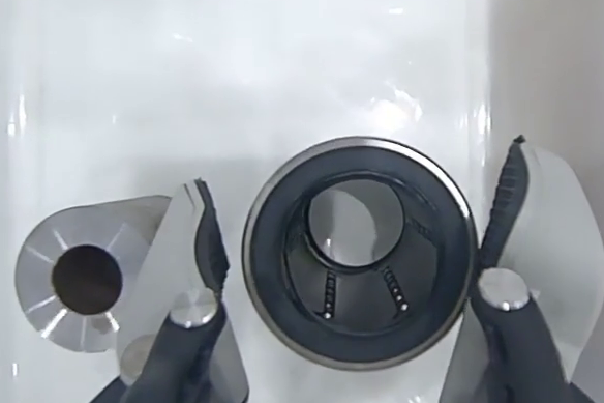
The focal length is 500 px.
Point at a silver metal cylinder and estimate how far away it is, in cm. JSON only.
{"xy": [82, 278], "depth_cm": 13.0}
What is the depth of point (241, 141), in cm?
17.7
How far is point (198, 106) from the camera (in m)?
0.18
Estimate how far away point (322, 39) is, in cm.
17.6
